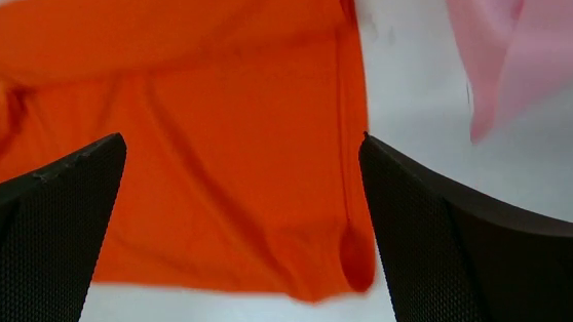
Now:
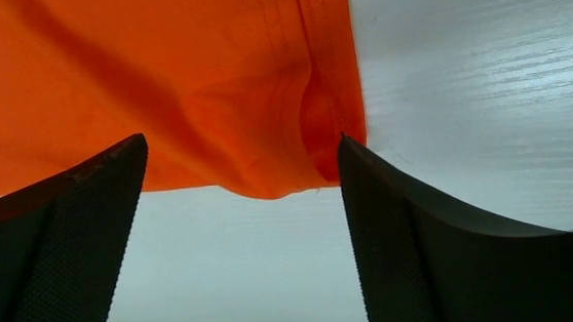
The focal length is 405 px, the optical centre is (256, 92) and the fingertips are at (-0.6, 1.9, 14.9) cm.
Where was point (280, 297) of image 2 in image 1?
out of view
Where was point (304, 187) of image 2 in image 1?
[337, 292]
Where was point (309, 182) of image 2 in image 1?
[341, 289]
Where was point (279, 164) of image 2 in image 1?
[324, 281]
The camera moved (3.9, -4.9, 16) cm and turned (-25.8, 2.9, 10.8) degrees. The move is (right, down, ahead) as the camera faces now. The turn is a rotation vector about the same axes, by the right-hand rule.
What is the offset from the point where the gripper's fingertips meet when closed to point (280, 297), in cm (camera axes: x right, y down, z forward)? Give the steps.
Same point in image 1: out of view, so can't triangulate
Estimated depth ≈ 26.5 cm
Right of the camera ≈ 1.6 cm
Down from the camera ≈ 13.6 cm
From the fingertips = (right, down, depth) - fingertips = (1.6, 13.6, 26.5) - (-0.6, 1.9, 14.9) = (2.2, 11.7, 11.6) cm
Between the fingers? no
